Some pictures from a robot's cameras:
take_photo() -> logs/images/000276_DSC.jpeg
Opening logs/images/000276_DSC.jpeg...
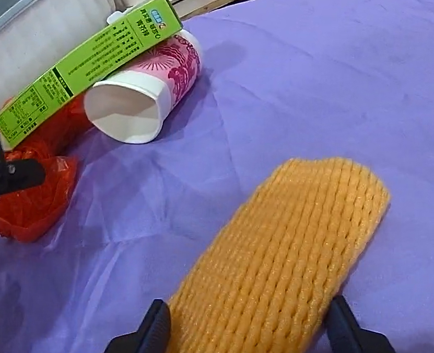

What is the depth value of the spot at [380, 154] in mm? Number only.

151

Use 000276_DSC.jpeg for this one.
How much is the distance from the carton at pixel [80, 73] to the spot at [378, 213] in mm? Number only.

191

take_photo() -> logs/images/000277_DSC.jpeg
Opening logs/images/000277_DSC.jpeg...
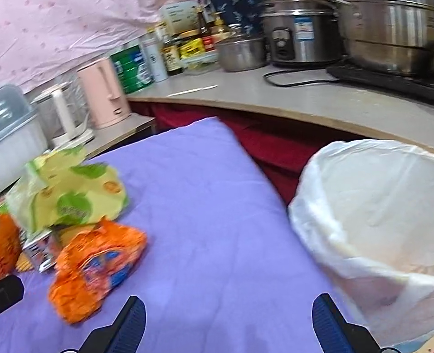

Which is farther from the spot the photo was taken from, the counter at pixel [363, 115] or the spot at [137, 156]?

spot at [137, 156]

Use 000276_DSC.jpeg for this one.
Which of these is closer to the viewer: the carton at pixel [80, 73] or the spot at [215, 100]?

carton at pixel [80, 73]

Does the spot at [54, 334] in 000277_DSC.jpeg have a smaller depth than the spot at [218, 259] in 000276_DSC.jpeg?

No

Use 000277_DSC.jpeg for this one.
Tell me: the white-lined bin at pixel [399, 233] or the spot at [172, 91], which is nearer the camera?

white-lined bin at pixel [399, 233]

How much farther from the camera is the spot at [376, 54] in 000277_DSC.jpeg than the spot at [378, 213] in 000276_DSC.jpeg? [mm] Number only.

386

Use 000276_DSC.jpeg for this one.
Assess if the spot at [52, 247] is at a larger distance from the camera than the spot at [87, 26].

No

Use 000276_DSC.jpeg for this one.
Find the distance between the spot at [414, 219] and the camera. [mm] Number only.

122

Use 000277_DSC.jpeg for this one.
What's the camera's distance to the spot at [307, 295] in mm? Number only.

226

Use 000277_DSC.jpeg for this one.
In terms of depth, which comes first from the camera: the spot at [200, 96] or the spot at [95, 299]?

spot at [95, 299]

